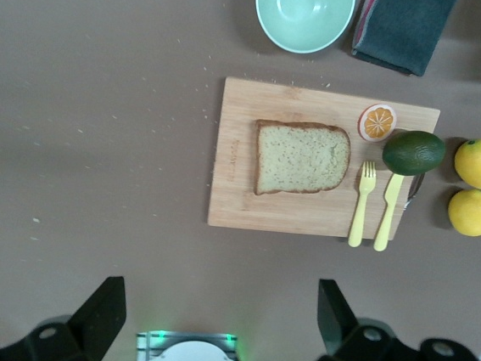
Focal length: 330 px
In the pointing direction, the distance still to close between the jaws and the fork at <367, 183> is 35.5 centimeters.
Projected onto the approach axis, the distance from the fingertips to the cutting board at <324, 212> comes to 37.7 centimeters.
Measured at the fingertips, my distance to the orange slice at <378, 118> is 40.5 centimeters.
